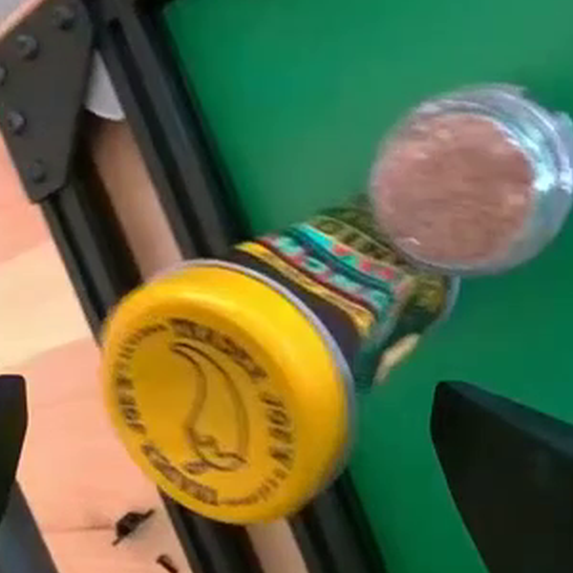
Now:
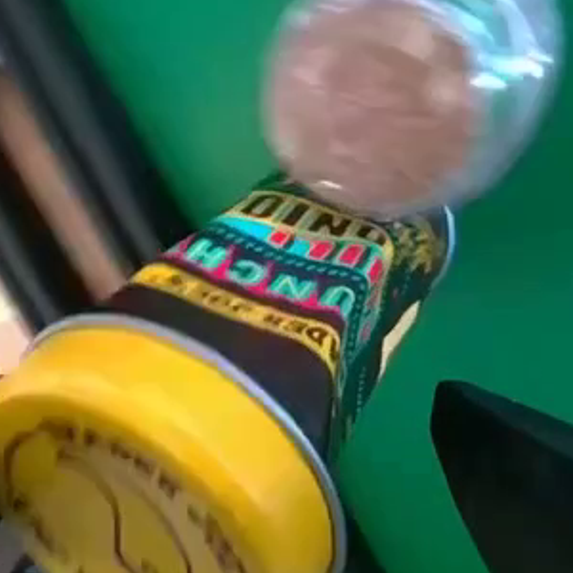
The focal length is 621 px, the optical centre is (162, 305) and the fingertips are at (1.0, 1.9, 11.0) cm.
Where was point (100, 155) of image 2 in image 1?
[200, 201]
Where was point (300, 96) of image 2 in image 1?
[402, 176]
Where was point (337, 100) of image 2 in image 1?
[430, 183]
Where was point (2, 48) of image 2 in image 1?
[128, 108]
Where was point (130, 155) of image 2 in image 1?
[223, 203]
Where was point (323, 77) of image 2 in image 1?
[420, 165]
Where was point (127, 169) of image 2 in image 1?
[220, 213]
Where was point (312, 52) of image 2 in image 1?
[415, 148]
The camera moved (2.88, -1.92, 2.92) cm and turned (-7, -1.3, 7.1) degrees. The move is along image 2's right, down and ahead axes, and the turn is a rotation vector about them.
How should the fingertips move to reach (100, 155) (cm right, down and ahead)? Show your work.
Match in image 1: (200, 201)
Lens distortion: small
With the camera's turn undone = (200, 201) rotated by (7, 1.3, -7.1) degrees = (197, 116)
Shift in x = 197 - 100 = 97 px
Pixels from centre = 197 - 162 = 35 px
Depth = (focal length · move right - pixels from centre · move ahead) / shift = (621 · 2.88 - 35 · 2.92) / 97 = (1788.48 - 102.2) / 97 = 1686.28 / 97 = 17.4 cm
Right of the camera = (x - centre x) · depth / focal length = (100 - 162) · 17.4 / 621 = -1.7 cm
Down from the camera = (y - centre y) · depth / focal length = (155 - 305) · 17.4 / 621 = -4.2 cm
Offset = (right, down, depth) - fingertips = (-1.7, -4.2, 17.4) - (1.0, 1.9, 11.0) = (-2.7, -6.1, 6.4) cm
Would closing now pinch that exact spot? no
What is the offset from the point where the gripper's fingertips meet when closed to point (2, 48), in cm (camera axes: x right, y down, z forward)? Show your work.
Match in image 1: (128, 108)
Lens distortion: small
With the camera's turn undone = (128, 108) rotated by (7, 1.3, -7.1) degrees = (111, 26)
Shift in x = 111 - 2 = 109 px
Pixels from centre = 111 - 162 = -51 px
Depth = (focal length · move right - pixels from centre · move ahead) / shift = (621 · 2.88 - (-51) · 2.92) / 109 = (1788.48 - (-148.92)) / 109 = 1937.4 / 109 = 17.8 cm
Right of the camera = (x - centre x) · depth / focal length = (2 - 162) · 17.8 / 621 = -4.6 cm
Down from the camera = (y - centre y) · depth / focal length = (48 - 305) · 17.8 / 621 = -7.4 cm
Offset = (right, down, depth) - fingertips = (-4.6, -7.4, 17.8) - (1.0, 1.9, 11.0) = (-5.6, -9.3, 6.8) cm
Would closing now pinch that exact spot? no
